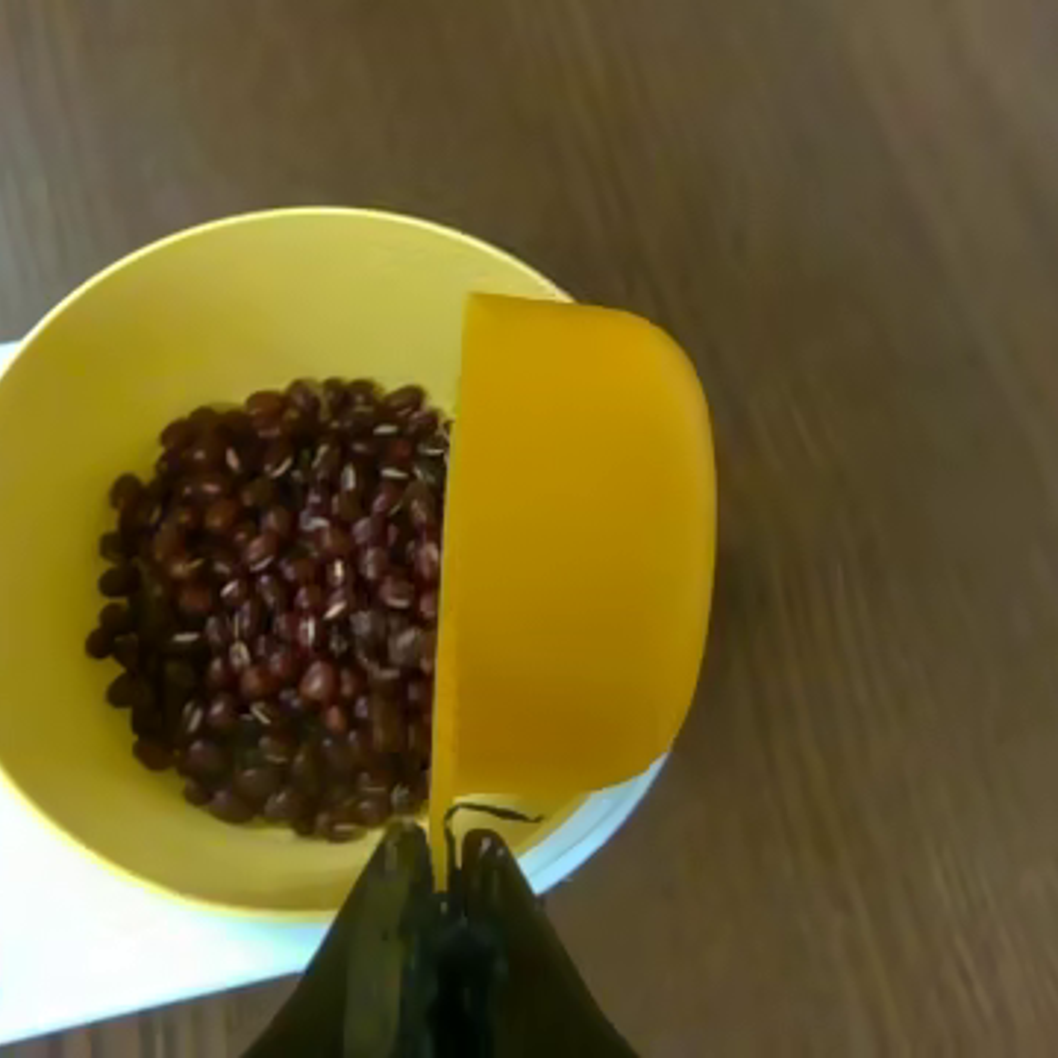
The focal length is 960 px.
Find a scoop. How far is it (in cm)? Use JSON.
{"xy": [583, 559], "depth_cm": 10.3}
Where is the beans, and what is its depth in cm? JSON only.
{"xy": [268, 589], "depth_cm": 18.3}
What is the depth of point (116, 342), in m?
0.175
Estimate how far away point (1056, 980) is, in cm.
21.7
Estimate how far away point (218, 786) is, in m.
0.177
